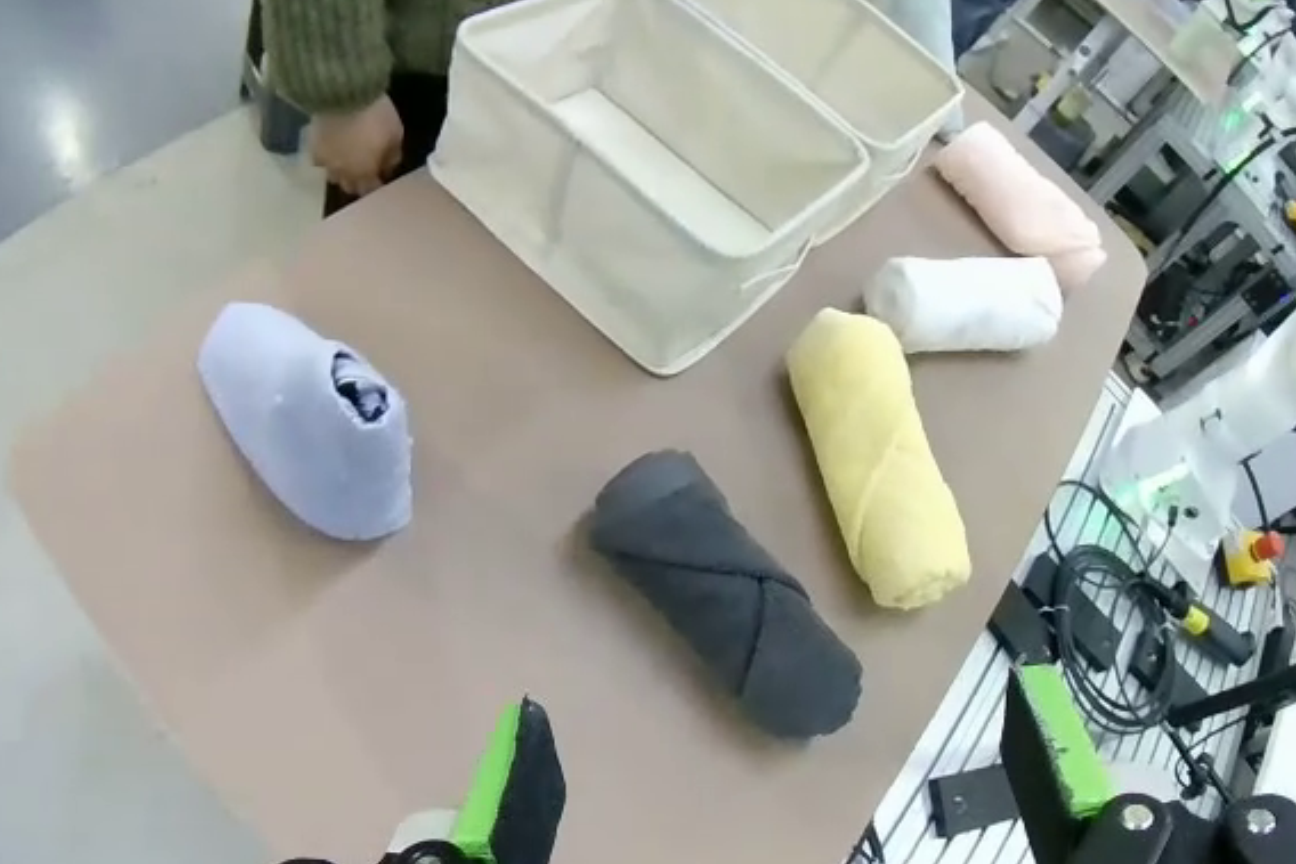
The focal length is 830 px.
> Which of the light blue terry cone-folded towel at pixel (309, 411) and the dark grey roll is at the greater distance from the camera? Reply in plain English.
The dark grey roll is the farther one.
> Estimate the physical length of the dark grey roll from the picture. Reply in plain English.
Probably 20.9 cm.
> Width of the dark grey roll please. Reply in plain English.
I'd say 7.0 cm.
